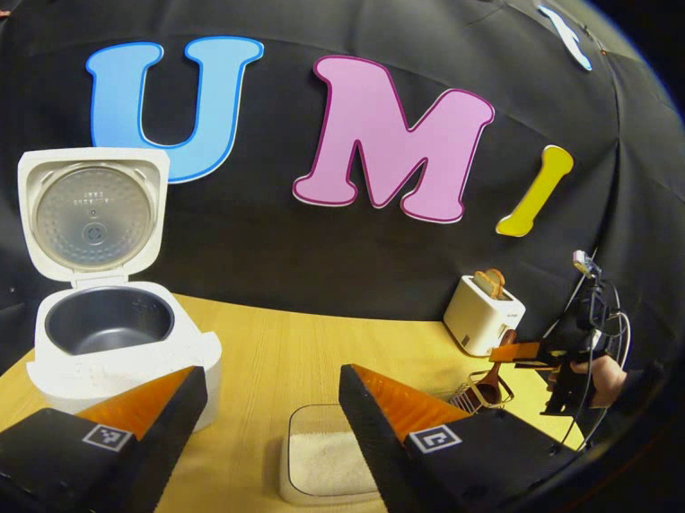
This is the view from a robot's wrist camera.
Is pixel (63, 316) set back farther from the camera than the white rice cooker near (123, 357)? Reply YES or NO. YES
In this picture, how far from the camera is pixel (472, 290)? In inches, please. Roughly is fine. 26 in
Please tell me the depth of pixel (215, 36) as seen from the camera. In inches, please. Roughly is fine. 12 in
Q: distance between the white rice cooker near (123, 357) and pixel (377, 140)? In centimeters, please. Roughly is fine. 50 cm
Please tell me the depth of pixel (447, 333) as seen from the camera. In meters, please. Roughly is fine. 0.75 m
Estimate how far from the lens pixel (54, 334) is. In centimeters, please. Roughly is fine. 24 cm
